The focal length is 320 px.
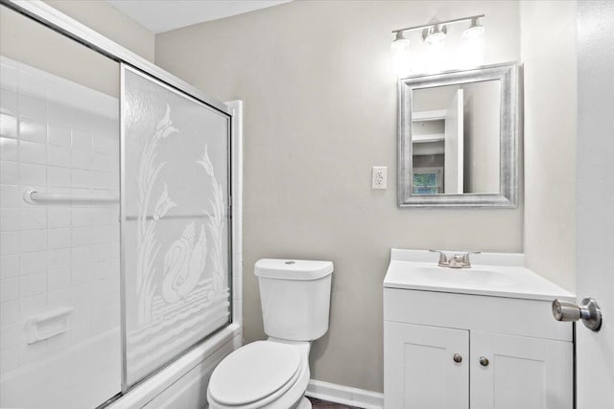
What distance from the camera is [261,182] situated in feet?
6.40

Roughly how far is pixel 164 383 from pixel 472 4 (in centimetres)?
227

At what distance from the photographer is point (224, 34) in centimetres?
204

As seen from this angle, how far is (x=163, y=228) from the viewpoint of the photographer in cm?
140

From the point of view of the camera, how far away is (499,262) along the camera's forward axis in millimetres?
1535

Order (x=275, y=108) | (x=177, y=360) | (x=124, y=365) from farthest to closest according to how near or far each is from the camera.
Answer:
(x=275, y=108), (x=177, y=360), (x=124, y=365)

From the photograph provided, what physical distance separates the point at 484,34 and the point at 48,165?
2191 mm

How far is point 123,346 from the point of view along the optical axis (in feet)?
3.99

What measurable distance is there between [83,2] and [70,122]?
70 centimetres

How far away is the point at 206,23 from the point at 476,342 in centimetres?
232

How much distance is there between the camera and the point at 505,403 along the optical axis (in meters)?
1.15

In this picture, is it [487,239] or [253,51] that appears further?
[253,51]

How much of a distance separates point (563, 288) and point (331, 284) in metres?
1.03

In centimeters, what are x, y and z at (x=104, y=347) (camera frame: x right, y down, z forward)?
(-110, 78, 173)

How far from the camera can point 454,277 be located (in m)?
1.49

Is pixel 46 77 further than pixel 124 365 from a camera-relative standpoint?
Yes

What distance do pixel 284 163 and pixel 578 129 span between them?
1.44 metres

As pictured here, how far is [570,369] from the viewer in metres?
1.08

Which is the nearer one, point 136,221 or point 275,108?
point 136,221

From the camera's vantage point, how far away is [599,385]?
557mm

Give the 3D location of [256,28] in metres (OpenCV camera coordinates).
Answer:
(-0.31, -1.09, 1.97)

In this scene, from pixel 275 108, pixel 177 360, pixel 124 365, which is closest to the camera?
pixel 124 365

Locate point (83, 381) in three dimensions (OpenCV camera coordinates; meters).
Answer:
(-1.10, 0.87, 1.56)
